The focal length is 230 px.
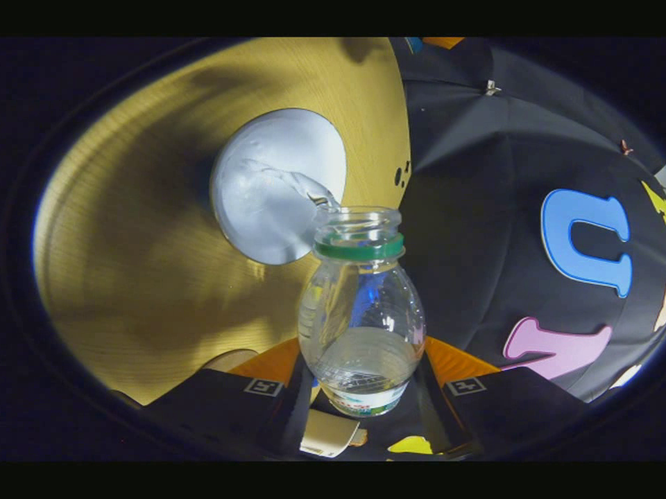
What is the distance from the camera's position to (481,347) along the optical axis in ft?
1.250

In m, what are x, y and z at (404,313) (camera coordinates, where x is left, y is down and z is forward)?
(-0.030, 0.030, 0.090)

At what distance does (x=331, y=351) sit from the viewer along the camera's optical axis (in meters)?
0.091

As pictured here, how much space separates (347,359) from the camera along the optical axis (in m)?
0.089

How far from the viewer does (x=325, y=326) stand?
91mm

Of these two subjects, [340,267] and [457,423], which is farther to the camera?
[340,267]

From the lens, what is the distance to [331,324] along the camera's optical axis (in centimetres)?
9.0

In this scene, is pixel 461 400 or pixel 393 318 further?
pixel 393 318

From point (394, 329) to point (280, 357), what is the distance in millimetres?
62

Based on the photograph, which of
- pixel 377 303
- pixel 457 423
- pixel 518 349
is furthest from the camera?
pixel 518 349

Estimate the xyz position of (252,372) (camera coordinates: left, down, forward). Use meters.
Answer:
(0.040, 0.063, 0.087)

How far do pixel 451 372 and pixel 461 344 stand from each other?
441 millimetres

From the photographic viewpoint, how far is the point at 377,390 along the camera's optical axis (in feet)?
0.292

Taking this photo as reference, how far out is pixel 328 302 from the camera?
9.1 centimetres

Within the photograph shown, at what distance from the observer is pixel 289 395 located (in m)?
0.072

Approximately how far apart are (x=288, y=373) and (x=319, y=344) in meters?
0.023

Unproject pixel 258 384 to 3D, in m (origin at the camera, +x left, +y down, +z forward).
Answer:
(0.032, 0.060, 0.073)

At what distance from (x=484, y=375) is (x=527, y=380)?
0.021m

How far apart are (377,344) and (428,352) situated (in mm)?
39

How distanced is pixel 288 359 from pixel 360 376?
38 mm

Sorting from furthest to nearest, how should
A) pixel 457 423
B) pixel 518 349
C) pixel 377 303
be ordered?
pixel 518 349
pixel 377 303
pixel 457 423

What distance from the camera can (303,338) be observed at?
0.099 meters

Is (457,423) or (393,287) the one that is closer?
(457,423)
